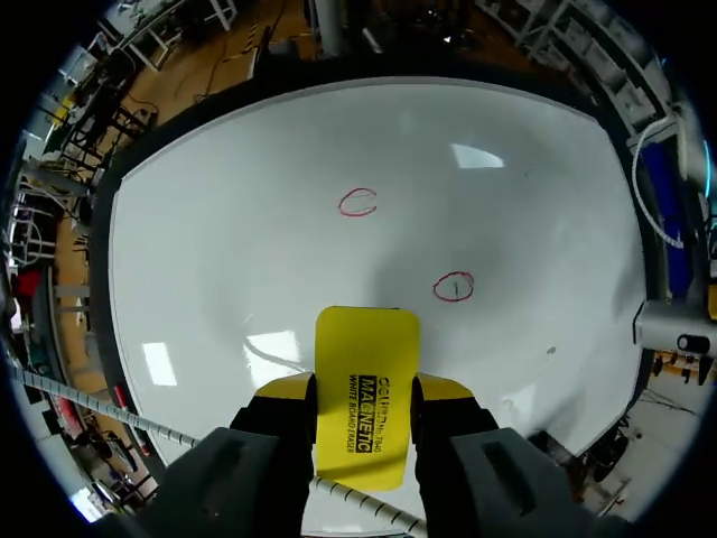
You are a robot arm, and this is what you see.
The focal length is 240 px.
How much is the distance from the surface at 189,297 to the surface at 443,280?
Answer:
244 mm.
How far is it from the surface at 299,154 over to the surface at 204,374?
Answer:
242 mm.
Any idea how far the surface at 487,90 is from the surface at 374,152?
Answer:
191 mm.
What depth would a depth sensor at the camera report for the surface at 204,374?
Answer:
188 mm.
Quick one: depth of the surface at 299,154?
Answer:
197 mm.
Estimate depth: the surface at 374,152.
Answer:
197 mm.
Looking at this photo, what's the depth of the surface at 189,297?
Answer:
191 mm.
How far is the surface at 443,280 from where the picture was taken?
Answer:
191 mm.
